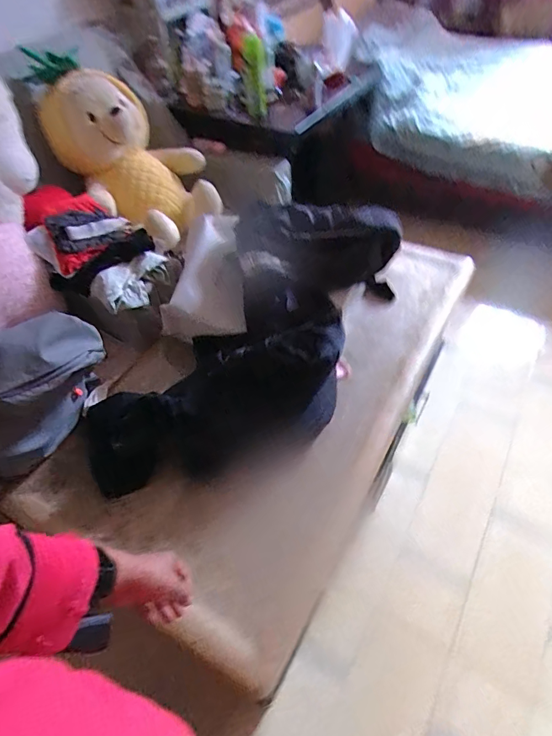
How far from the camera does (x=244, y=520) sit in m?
0.893

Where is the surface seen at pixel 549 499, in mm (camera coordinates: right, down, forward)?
(843, 404, 1352)

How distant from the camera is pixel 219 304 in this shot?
1.126 meters

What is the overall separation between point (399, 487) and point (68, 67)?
147.7 centimetres

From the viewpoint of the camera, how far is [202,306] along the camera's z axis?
3.696 feet

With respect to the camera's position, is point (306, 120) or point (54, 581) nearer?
point (54, 581)

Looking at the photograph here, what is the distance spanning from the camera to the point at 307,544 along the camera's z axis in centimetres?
84.8

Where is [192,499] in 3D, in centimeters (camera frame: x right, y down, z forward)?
(-17.5, 27.5, 91.6)

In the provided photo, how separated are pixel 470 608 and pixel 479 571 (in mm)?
108

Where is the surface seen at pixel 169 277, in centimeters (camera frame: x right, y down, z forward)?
(-28.5, -24.1, 117.1)

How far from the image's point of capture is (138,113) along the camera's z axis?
1.305 meters

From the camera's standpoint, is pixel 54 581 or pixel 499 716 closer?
pixel 54 581

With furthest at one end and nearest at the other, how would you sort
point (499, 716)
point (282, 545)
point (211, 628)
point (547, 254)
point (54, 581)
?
point (547, 254) → point (499, 716) → point (282, 545) → point (211, 628) → point (54, 581)

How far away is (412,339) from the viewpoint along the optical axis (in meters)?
1.217

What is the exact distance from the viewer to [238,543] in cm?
86.7

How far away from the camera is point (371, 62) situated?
6.553ft

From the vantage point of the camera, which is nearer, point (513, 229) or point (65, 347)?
point (65, 347)

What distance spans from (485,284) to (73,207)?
1810 mm

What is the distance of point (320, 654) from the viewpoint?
1.115 metres

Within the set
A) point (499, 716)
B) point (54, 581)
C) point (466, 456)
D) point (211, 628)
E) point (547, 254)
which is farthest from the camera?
point (547, 254)

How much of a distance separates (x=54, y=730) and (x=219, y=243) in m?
1.173

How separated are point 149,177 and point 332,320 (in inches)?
32.43

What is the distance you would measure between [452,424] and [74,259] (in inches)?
50.63
